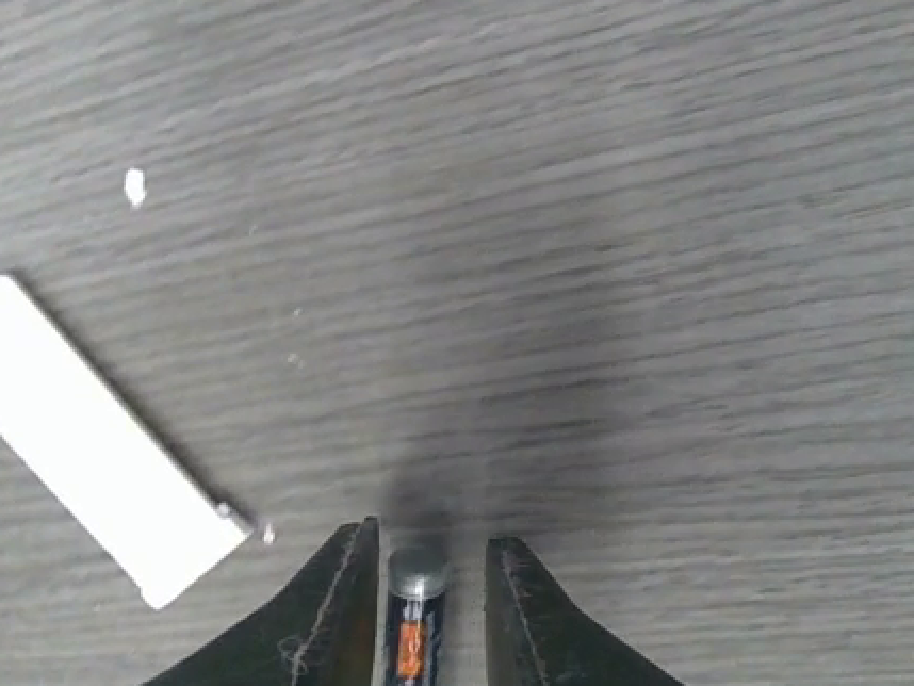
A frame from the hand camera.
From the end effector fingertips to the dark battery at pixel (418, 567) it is 6 millimeters.
